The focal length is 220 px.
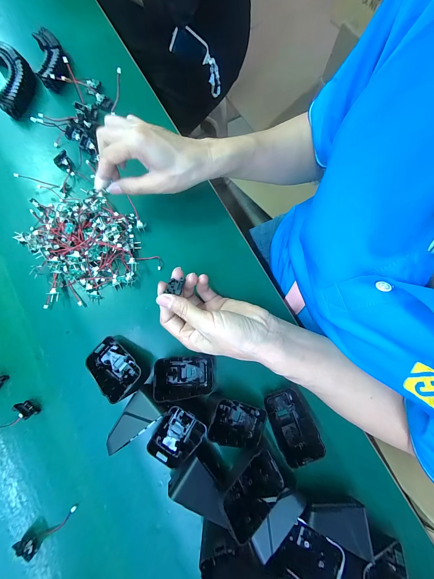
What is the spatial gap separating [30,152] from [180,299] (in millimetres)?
336

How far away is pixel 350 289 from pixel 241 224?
880mm

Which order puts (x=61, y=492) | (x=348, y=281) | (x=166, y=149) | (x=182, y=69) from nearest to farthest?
(x=348, y=281) → (x=166, y=149) → (x=61, y=492) → (x=182, y=69)

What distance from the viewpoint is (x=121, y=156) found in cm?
22.8

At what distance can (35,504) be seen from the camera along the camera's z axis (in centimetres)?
25.0

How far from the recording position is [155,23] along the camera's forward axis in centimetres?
42.5

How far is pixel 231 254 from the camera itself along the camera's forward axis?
1.019 feet

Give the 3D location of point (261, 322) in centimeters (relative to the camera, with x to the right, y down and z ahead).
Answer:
(4.5, 3.2, 22.7)

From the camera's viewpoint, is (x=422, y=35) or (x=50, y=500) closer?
(x=422, y=35)

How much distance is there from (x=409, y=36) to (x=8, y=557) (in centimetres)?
55.8

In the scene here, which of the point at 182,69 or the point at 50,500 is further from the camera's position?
the point at 182,69

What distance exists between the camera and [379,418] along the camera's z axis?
243mm

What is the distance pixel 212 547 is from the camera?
0.217 m

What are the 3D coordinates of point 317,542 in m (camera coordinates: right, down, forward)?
(0.103, 0.259, 0.237)

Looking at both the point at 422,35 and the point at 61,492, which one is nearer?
the point at 422,35

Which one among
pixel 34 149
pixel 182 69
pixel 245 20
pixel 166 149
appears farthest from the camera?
pixel 245 20

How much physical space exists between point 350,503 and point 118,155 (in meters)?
0.442

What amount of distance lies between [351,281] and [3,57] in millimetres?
589

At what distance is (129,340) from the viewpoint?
28.2cm

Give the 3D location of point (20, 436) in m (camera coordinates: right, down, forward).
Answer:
(-0.233, 0.172, 0.258)

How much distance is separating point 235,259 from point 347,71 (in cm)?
21.1

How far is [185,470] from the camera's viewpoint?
0.780 ft

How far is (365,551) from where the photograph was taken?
221mm
